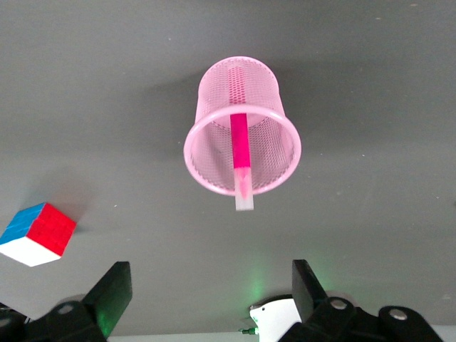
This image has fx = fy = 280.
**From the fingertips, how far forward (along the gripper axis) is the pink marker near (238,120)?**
8 cm

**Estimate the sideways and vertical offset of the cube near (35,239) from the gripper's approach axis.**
left 25 cm / down 4 cm

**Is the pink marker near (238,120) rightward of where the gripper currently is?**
yep

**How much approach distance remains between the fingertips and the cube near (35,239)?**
20 cm

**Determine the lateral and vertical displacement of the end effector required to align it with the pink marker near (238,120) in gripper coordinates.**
right 2 cm / up 10 cm

